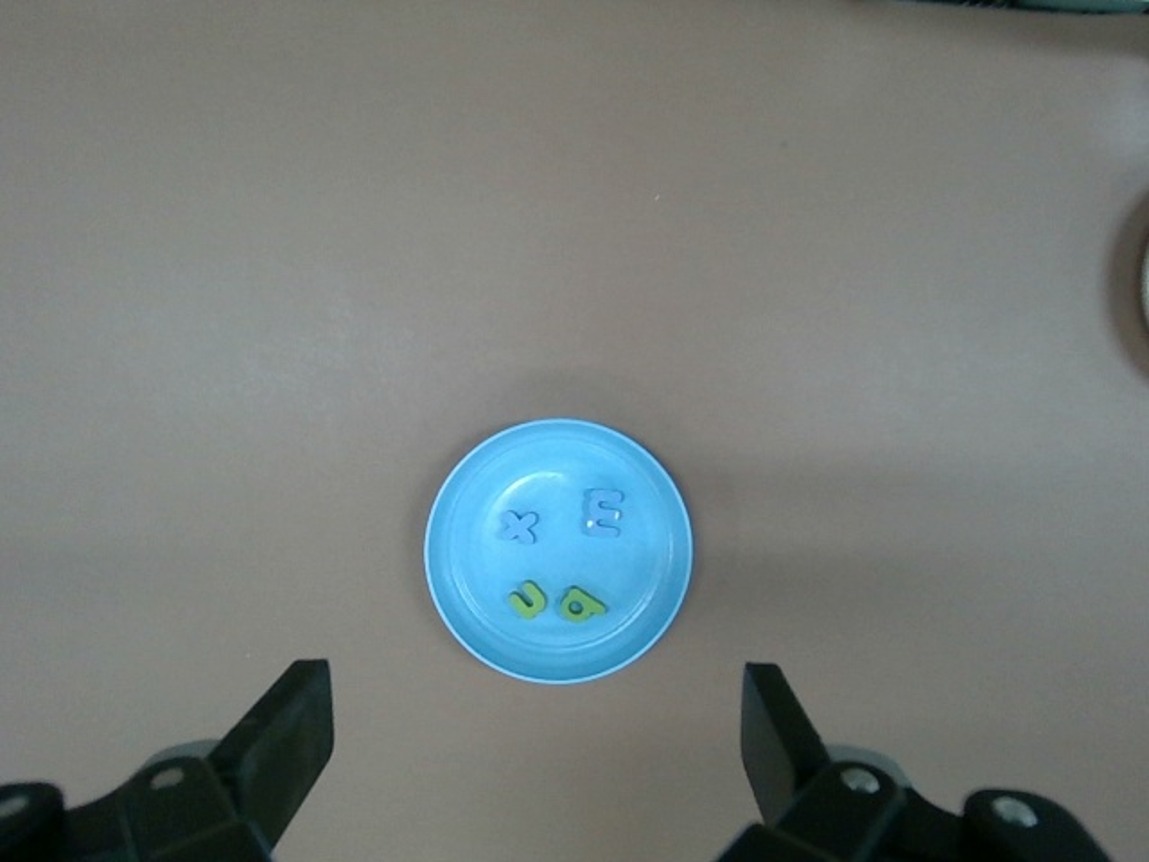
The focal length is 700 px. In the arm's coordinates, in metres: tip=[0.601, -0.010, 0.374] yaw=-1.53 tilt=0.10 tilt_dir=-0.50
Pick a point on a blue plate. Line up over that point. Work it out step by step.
Blue plate: at (557, 555)
Going straight down, the gripper lands at: (543, 519)
Gap right in the picture: about 0.011 m
Gap up in the picture: about -0.029 m
Picture right, in the arm's axes = (cos(yaw), sin(yaw)) = (cos(-1.53), sin(-1.53)) = (0.041, -0.999)
Picture up, in the arm's axes = (-sin(yaw), cos(yaw)) = (0.999, 0.041)
Move = gap right * picture right + gap up * picture up = 0.011 * (0.041, -0.999) + (-0.029) * (0.999, 0.041) = (-0.029, -0.012) m
New position = tip + move = (0.601, -0.010) + (-0.029, -0.012) = (0.572, -0.022) m
Distance to move = sqrt((-0.029)^2 + (-0.012)^2) = 0.031 m
Already lined up (within 0.02 m)? 0.031 >= 0.02, so no
